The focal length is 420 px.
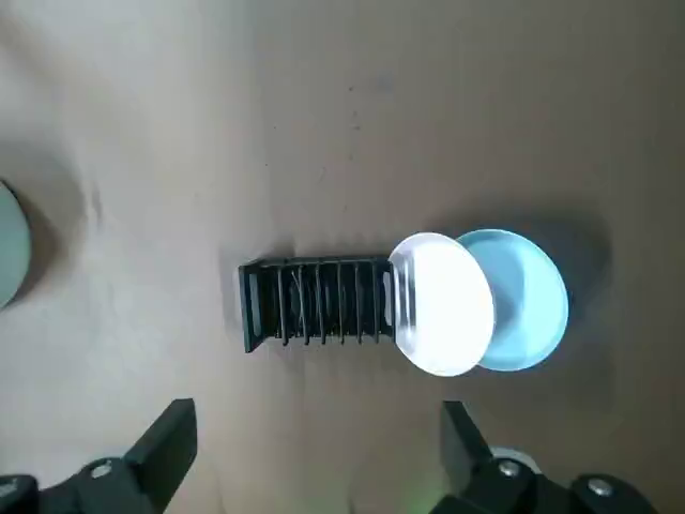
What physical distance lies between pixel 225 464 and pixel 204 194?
432mm

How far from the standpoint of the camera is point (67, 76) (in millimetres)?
614

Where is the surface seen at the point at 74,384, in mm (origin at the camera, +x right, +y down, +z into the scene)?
(-437, 204, 666)

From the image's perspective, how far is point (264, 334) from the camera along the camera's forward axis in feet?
1.99

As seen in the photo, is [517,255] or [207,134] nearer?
[517,255]

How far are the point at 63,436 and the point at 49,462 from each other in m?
0.05

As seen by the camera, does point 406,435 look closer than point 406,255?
No

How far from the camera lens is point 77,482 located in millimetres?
92

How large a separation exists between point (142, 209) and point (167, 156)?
89 mm

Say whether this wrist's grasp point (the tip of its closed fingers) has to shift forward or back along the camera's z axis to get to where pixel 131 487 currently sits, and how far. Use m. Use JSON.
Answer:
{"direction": "back", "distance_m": 0.067}

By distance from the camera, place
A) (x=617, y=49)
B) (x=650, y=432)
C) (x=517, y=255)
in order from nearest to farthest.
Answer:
(x=517, y=255) → (x=617, y=49) → (x=650, y=432)

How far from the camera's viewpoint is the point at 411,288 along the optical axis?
583mm

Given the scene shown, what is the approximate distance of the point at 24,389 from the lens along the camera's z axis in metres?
0.67

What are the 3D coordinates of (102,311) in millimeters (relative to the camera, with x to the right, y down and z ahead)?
(-382, 83, 650)

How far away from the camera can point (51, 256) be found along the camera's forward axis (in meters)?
0.65

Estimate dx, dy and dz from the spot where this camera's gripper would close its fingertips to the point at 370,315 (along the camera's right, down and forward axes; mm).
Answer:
(47, 25, 433)

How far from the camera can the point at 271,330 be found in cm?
60.9

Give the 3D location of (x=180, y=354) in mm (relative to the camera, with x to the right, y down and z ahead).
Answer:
(-258, 152, 651)

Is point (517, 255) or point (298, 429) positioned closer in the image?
point (517, 255)

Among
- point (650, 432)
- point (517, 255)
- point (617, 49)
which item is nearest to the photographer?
point (517, 255)

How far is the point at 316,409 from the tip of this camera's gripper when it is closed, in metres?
0.53

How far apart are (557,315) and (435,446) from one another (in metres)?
0.29

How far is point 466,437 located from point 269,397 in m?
0.58

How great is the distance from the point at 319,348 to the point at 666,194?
547 millimetres

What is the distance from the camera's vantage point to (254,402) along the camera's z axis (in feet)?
2.14

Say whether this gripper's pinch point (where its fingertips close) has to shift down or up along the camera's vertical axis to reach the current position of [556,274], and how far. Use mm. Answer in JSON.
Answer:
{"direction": "up", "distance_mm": 36}

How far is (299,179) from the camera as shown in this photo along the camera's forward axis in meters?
0.61
